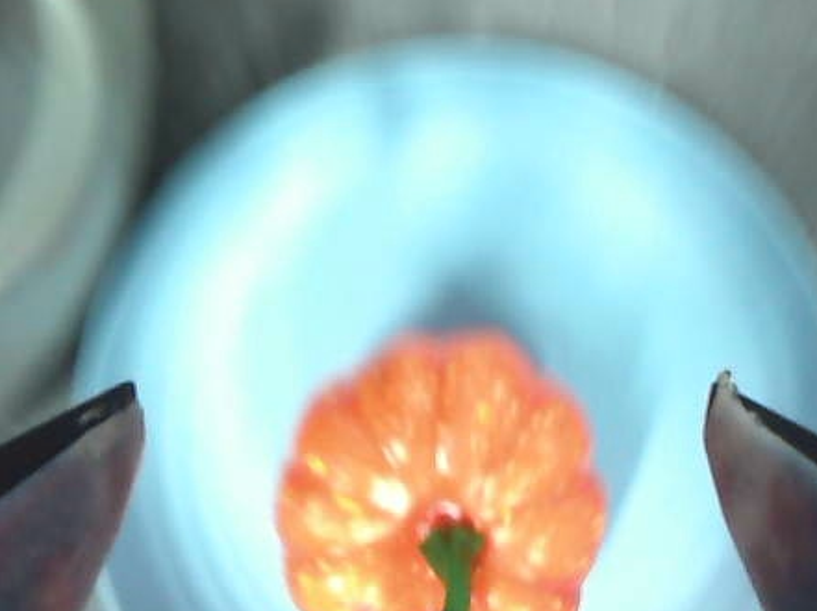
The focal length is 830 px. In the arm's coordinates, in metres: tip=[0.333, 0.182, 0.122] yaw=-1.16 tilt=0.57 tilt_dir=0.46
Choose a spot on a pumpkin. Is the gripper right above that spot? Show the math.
Pumpkin: pixel (441, 491)
Going straight down, the gripper lands at: (431, 406)
Offset right in the picture ≈ 0.003 m
Offset up in the picture ≈ -0.019 m
Picture right, in the arm's axes = (cos(yaw), sin(yaw)) = (cos(-1.16), sin(-1.16)) = (0.399, -0.917)
Picture up, in the arm's axes = (-sin(yaw), cos(yaw)) = (0.917, 0.399)
Move = offset right × picture right + offset up × picture up = 0.003 × (0.399, -0.917) + (-0.019) × (0.917, 0.399) = (-0.016, -0.010) m
New position = tip + move = (0.333, 0.182) + (-0.016, -0.010) = (0.317, 0.172) m
Distance to move = √((-0.016)² + (-0.010)²) = 0.019 m
Lined up (within 0.02 m)? 0.019 < 0.02, so yes
